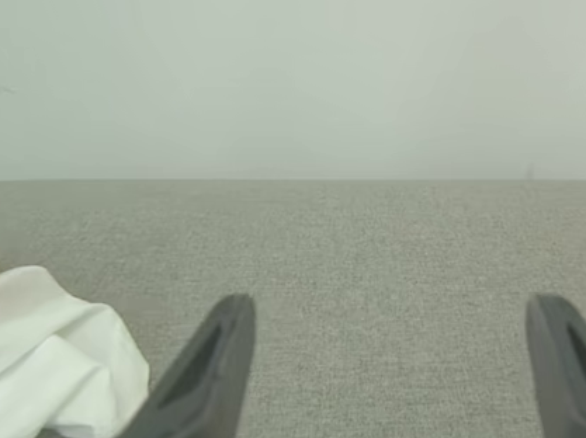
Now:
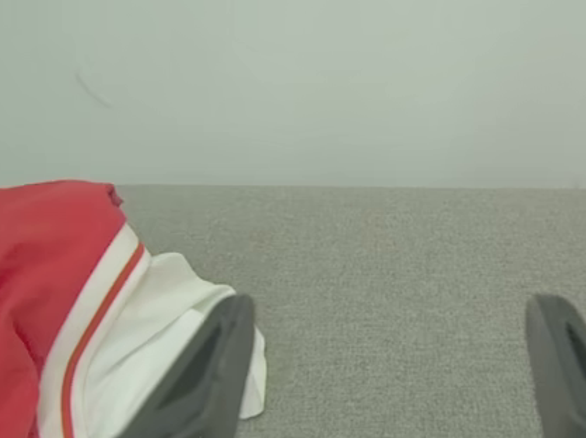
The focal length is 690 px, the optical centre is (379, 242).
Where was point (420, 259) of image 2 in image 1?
[347, 263]
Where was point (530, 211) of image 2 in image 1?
[475, 205]
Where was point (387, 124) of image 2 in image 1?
[324, 109]
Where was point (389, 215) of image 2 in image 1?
[316, 212]
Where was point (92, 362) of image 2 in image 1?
out of view
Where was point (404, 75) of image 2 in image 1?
[340, 55]
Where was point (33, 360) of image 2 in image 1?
out of view
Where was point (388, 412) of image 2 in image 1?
out of view
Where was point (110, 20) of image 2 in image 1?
out of view
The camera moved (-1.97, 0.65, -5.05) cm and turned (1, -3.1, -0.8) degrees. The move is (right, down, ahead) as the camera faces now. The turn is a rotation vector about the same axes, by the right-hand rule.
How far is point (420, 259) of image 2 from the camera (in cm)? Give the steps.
Match in image 1: (347, 263)
Lens distortion: small
With the camera's turn undone = (347, 263) rotated by (-1, 3.1, 0.8) degrees = (384, 275)
Shift in x = 384 - 420 = -36 px
Pixels from centre = 384 - 379 = 5 px
Depth = (focal length * move right - pixels from centre * move ahead) / shift = (690 * (-1.97) - 5 * (-5.05)) / (-36) = (-1359.3 - (-25.25)) / (-36) = -1334.05 / (-36) = 37.1 cm
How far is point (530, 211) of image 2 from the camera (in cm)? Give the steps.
Match in image 1: (475, 205)
Lens distortion: small
With the camera's turn undone = (475, 205) rotated by (-1, 3.1, 0.8) degrees = (514, 218)
Shift in x = 514 - 530 = -16 px
Pixels from centre = 514 - 379 = 135 px
Depth = (focal length * move right - pixels from centre * move ahead) / shift = (690 * (-1.97) - 135 * (-5.05)) / (-16) = (-1359.3 - (-681.75)) / (-16) = -677.55 / (-16) = 42.3 cm
